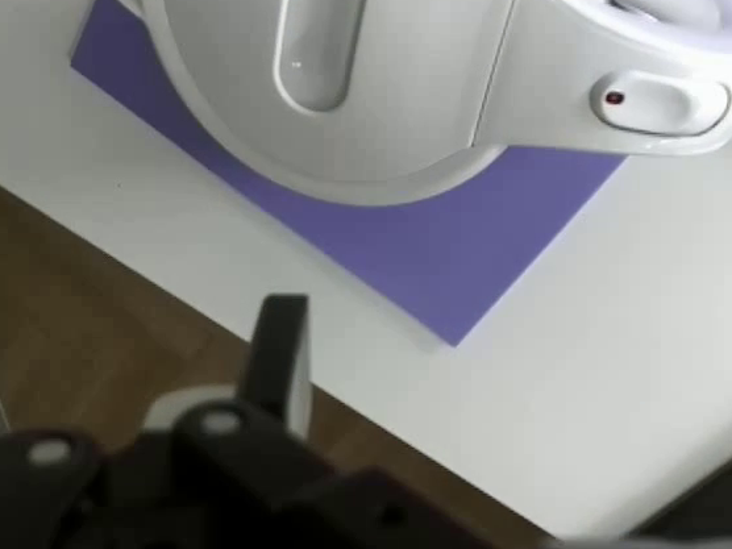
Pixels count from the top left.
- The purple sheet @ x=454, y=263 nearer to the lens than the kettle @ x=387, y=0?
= No.
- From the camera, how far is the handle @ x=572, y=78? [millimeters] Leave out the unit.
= 250
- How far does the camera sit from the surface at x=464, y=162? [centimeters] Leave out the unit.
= 27.0
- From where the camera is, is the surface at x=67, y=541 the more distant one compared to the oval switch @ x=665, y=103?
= No.
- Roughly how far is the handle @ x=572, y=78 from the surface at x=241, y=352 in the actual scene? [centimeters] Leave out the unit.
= 147.0
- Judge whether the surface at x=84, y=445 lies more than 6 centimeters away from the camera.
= Yes.
